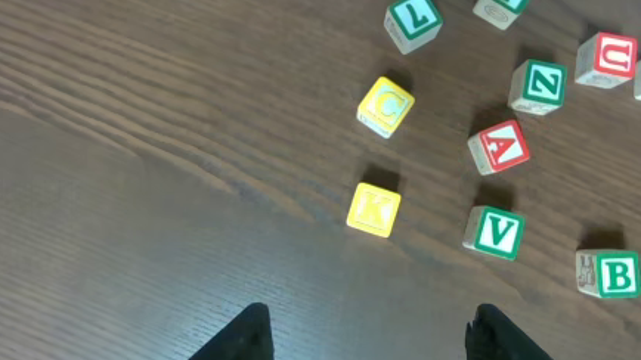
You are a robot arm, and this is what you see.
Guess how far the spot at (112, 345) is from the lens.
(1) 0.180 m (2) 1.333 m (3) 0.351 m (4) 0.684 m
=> 3
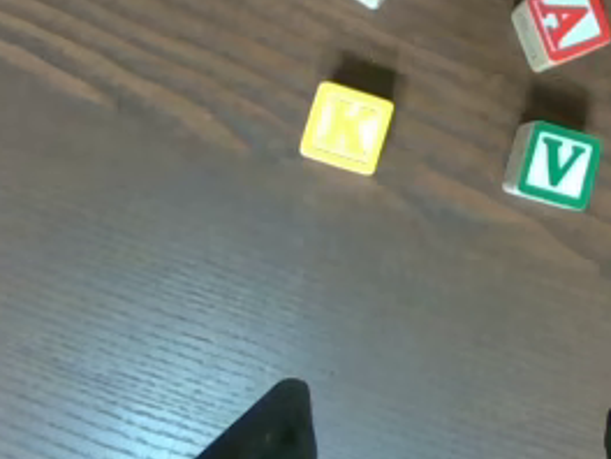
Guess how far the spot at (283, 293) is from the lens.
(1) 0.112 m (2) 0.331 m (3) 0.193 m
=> 2
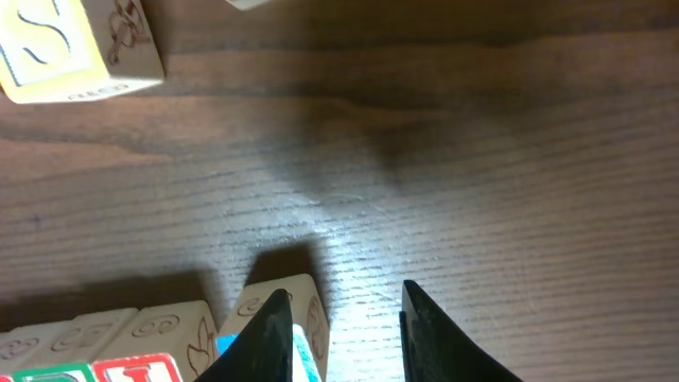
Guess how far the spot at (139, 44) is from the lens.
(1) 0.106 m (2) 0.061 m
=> 1
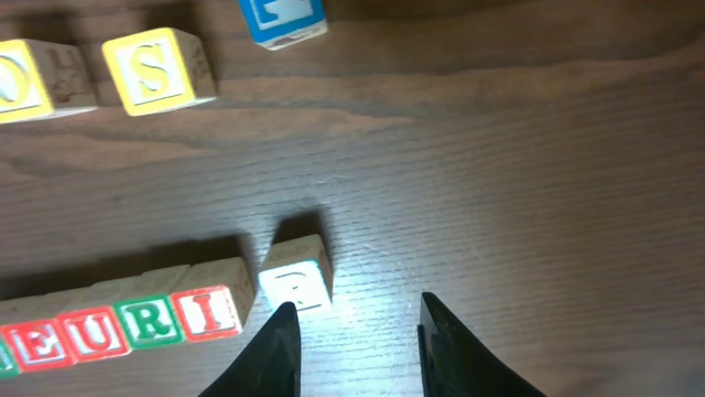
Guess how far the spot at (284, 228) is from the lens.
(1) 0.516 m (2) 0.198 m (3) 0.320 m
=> 2
